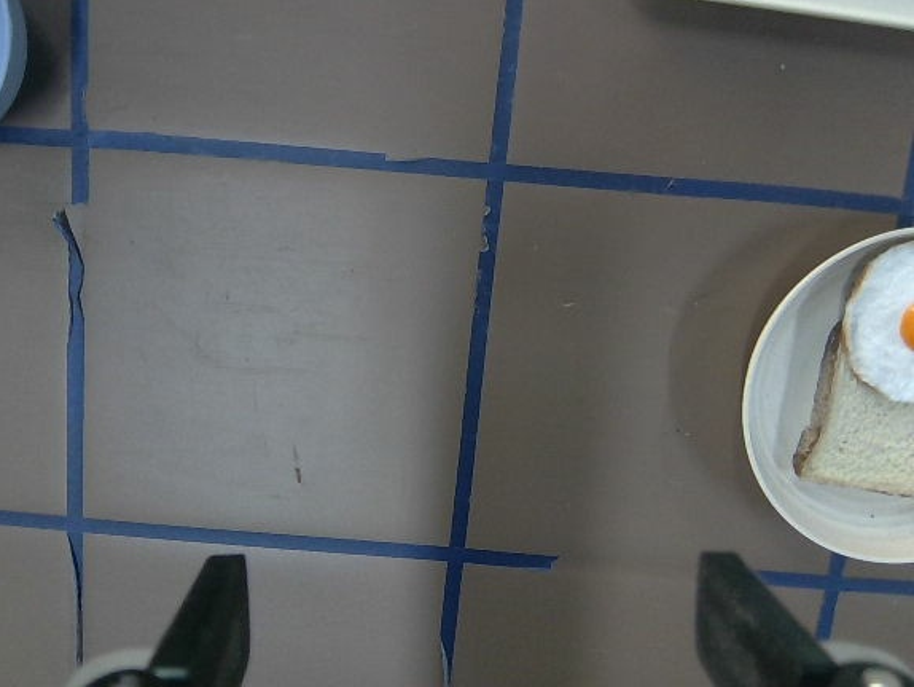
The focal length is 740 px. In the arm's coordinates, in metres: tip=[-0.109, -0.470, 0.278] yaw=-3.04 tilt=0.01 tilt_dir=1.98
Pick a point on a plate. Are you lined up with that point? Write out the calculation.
Plate: pixel (859, 523)
Where the gripper would land: (432, 346)
Gap right in the image ~ 0.259 m
Gap up in the image ~ -0.114 m
Image right, in the arm's axes = (cos(yaw), sin(yaw)) = (cos(-3.04), sin(-3.04)) = (-0.995, -0.101)
Image up, in the arm's axes = (-sin(yaw), cos(yaw)) = (0.101, -0.995)
Move = gap right * image right + gap up * image up = 0.259 * (-0.995, -0.101) + (-0.114) * (0.101, -0.995) = (-0.269, 0.087) m
Target = tip + move = (-0.109, -0.470) + (-0.269, 0.087) = (-0.378, -0.383) m
Distance to move = sqrt((-0.269)**2 + 0.087**2) = 0.283 m
Lined up (within 0.02 m)? 0.283 >= 0.02, so no
